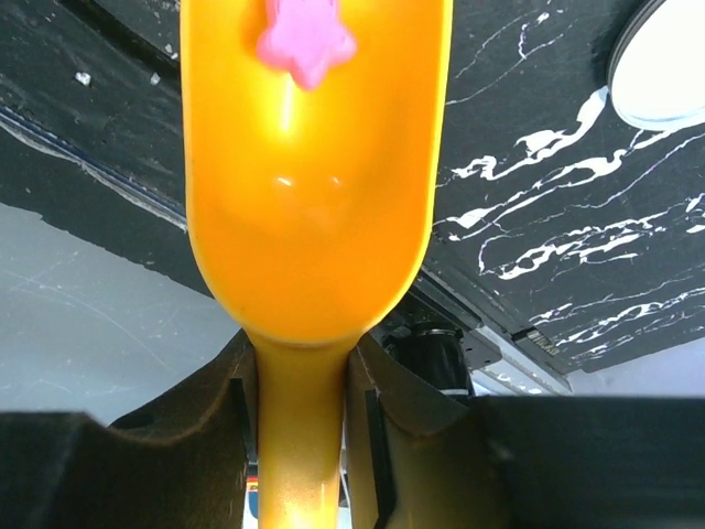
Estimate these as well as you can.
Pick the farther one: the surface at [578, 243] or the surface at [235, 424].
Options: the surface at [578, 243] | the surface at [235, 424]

the surface at [578, 243]

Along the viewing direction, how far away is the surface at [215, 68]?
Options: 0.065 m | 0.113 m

0.113 m

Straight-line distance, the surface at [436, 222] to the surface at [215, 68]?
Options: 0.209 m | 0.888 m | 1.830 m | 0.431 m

0.209 m

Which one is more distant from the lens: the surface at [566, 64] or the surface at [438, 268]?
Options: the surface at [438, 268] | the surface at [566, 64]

the surface at [438, 268]

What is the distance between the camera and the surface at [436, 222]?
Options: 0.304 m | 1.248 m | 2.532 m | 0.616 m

0.304 m

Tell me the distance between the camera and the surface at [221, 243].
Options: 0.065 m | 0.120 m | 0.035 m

0.120 m

